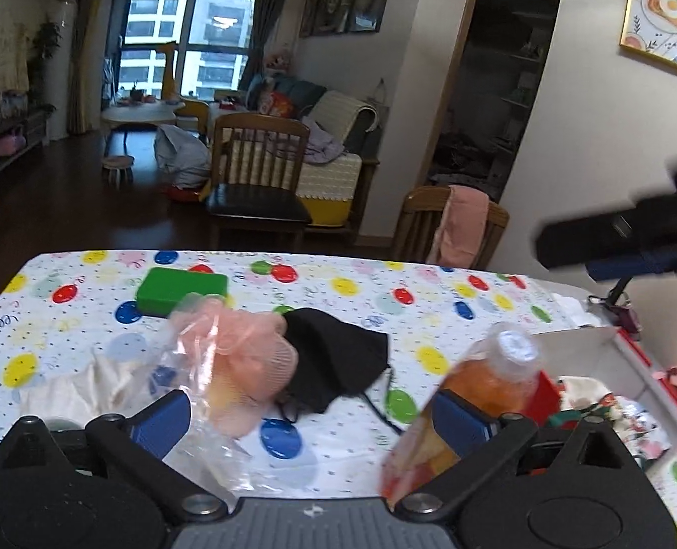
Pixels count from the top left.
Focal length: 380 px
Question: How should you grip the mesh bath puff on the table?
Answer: Gently, gathering its soft mesh without snagging it.

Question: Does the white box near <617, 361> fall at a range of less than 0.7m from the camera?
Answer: yes

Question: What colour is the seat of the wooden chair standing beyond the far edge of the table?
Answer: The seat of that chair is black.

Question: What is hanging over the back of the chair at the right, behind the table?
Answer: It is a pink cloth that looks like a towel.

